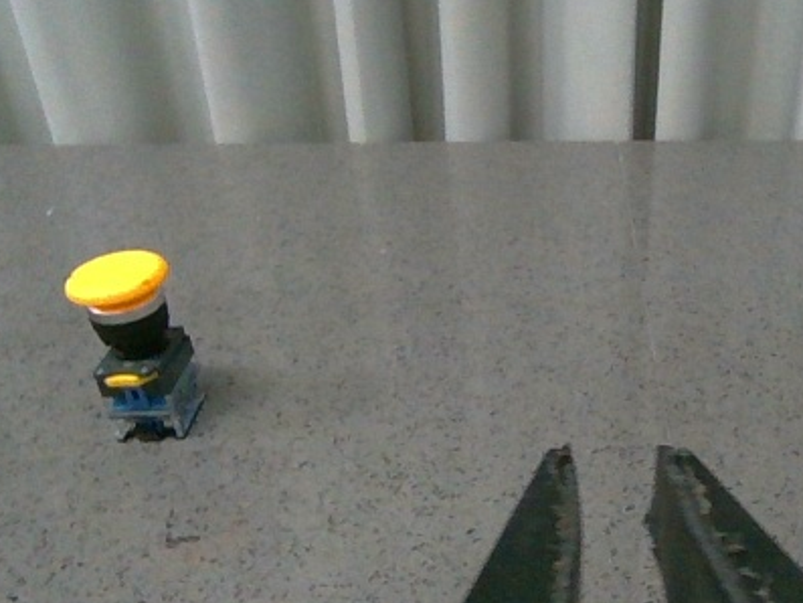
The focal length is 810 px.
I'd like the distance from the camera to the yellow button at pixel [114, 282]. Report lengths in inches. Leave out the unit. 12.4
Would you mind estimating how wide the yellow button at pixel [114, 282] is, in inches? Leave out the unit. 1.5
